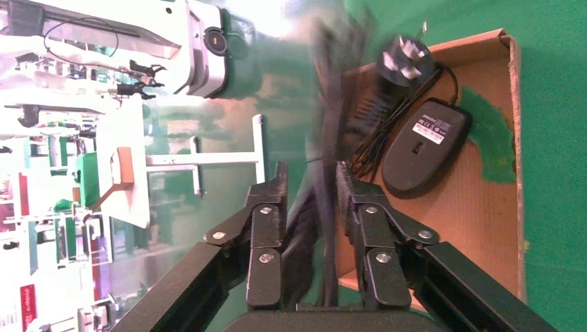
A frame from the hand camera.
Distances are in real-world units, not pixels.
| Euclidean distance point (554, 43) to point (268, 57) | 40 centimetres |
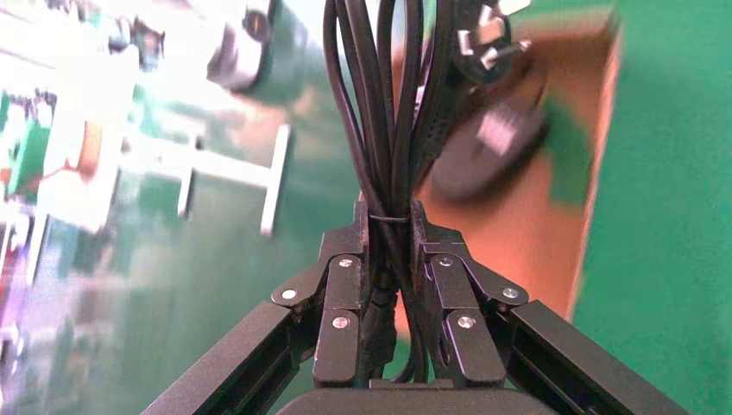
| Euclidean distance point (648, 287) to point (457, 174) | 17 centimetres |
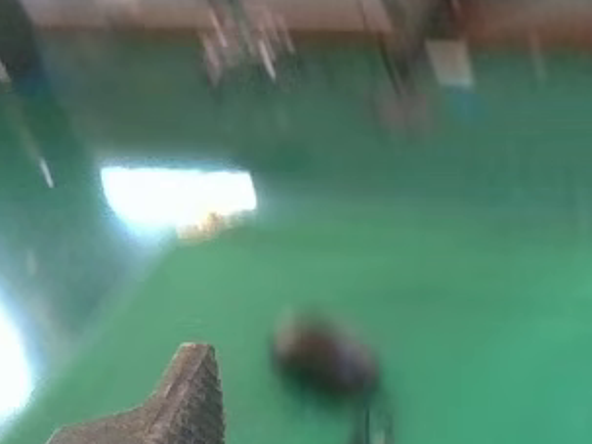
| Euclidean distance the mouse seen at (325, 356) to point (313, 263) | 15 centimetres |
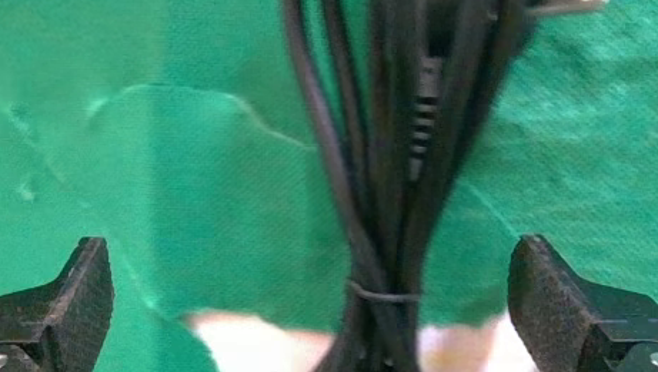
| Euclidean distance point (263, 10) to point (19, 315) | 14 centimetres |
